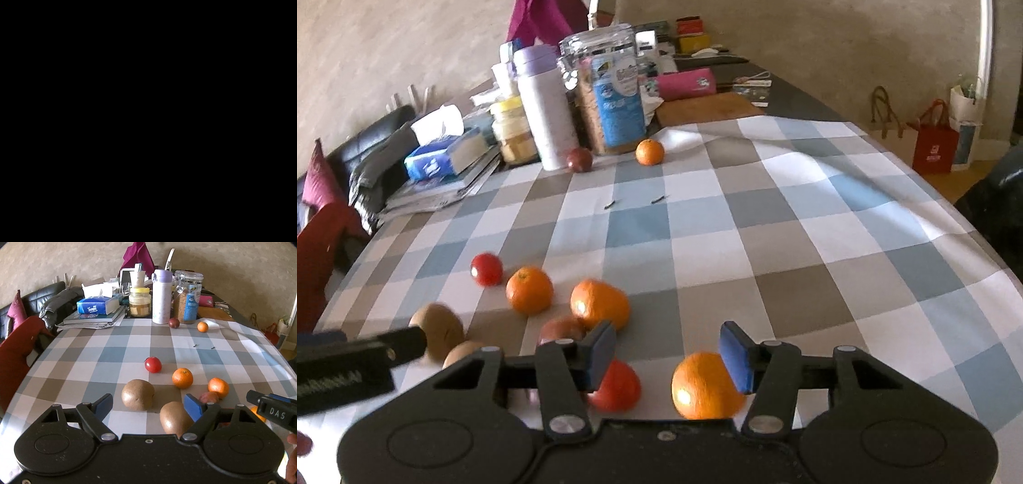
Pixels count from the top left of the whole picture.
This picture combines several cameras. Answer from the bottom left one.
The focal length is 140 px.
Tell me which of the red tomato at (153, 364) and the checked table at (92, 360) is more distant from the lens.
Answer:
That would be the checked table.
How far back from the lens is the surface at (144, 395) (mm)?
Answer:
Its depth is about 214 mm.
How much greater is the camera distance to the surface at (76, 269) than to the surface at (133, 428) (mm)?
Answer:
1024 mm, approximately.
